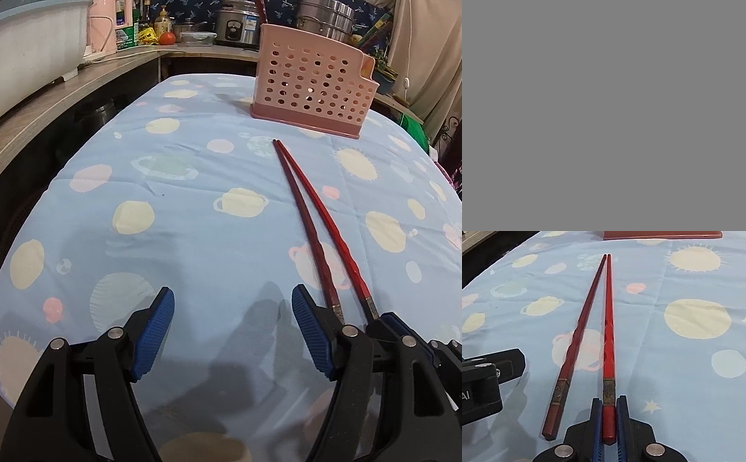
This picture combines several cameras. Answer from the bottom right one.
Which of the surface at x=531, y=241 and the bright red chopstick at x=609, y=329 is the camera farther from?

Probably the surface at x=531, y=241.

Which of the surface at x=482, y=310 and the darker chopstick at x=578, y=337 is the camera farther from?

Probably the surface at x=482, y=310.

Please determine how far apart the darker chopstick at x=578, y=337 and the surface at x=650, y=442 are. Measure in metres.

Approximately 0.113 metres.

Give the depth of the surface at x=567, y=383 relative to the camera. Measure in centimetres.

About 14.8 centimetres.

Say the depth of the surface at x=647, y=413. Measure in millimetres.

125 millimetres.

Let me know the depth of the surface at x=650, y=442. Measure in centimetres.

It's about 8.5 centimetres away.

